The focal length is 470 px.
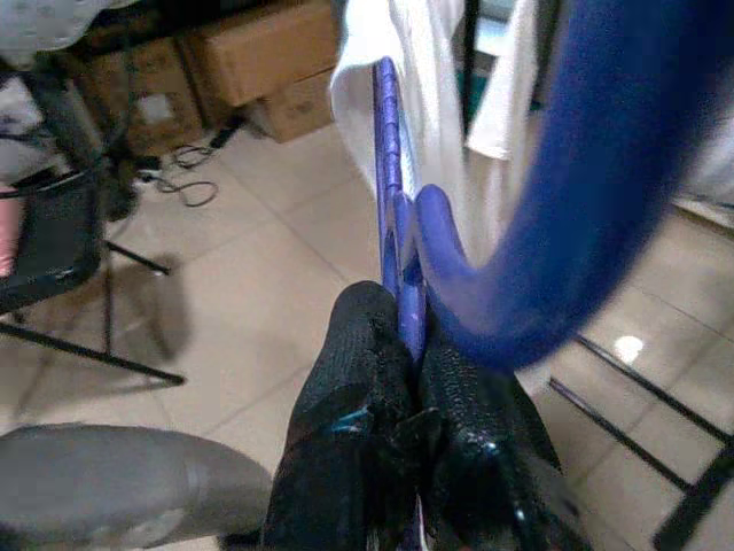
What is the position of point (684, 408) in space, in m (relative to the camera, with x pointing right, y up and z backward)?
(0.622, -0.267, -0.894)

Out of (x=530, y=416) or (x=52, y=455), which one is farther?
(x=52, y=455)

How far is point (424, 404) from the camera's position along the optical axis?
6.6cm

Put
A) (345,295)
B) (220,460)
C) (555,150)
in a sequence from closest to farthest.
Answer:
(555,150)
(345,295)
(220,460)

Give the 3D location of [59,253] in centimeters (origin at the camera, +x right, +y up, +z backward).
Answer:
(-56.4, 3.3, -84.8)

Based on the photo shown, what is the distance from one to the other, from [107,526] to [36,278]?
633 mm

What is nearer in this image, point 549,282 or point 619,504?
point 549,282

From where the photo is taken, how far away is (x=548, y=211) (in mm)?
63

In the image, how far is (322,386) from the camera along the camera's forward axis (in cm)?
6.4

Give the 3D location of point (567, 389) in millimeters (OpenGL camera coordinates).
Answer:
(412, -243, -939)

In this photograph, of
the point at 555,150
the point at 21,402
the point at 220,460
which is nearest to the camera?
the point at 555,150

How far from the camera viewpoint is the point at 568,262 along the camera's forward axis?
0.210ft

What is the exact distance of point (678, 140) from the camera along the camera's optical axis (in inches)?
2.26

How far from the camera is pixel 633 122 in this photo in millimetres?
56

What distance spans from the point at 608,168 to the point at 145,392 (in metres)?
1.221

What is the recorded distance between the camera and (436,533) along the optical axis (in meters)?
0.063

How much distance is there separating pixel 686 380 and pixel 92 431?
104.1 centimetres

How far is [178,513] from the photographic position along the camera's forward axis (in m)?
0.393

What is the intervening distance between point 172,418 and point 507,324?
3.663 ft

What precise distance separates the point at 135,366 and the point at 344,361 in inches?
43.11

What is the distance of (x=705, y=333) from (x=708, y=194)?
644 mm

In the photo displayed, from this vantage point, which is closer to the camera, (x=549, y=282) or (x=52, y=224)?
(x=549, y=282)

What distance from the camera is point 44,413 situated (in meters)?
1.109
